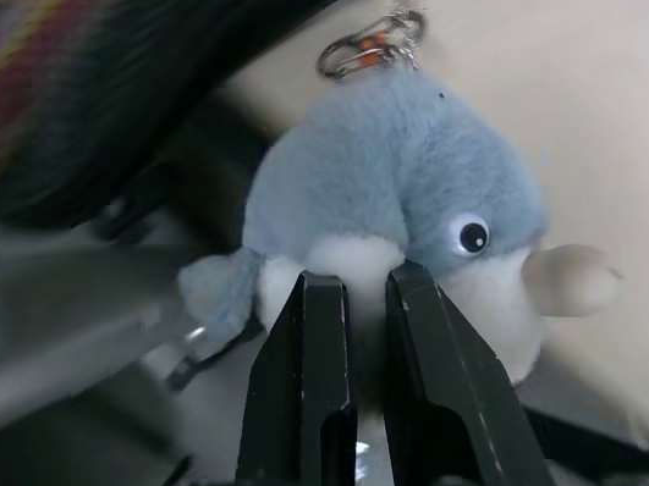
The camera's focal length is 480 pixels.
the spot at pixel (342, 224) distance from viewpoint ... 10 cm
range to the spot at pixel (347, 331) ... 7 cm
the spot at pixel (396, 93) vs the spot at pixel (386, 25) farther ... The spot at pixel (386, 25)
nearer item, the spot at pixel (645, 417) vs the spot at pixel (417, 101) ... The spot at pixel (417, 101)
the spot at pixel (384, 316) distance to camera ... 9 cm
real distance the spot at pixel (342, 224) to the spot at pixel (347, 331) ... 3 cm
